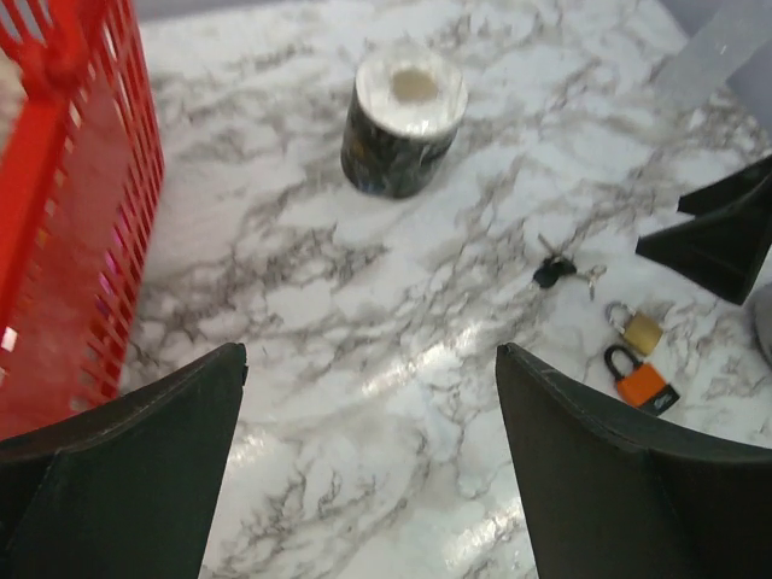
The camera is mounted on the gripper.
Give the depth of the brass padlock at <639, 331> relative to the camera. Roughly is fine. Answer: 46 centimetres.
